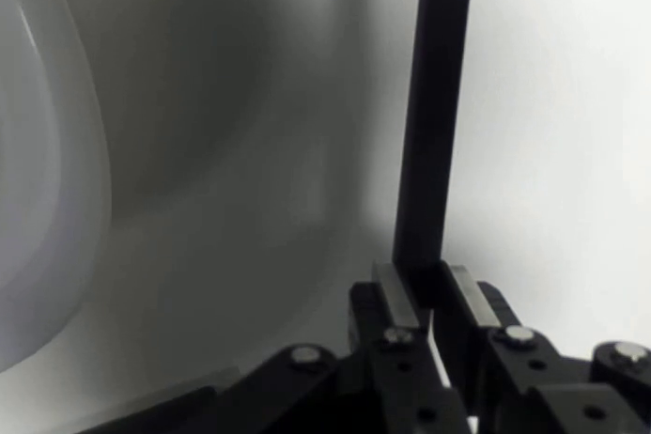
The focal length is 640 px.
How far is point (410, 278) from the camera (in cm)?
16.4
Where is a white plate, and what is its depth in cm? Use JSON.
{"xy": [71, 130], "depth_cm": 21.7}
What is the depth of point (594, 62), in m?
0.206
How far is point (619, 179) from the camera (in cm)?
22.0
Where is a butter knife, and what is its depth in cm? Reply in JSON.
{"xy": [437, 84], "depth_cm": 15.0}
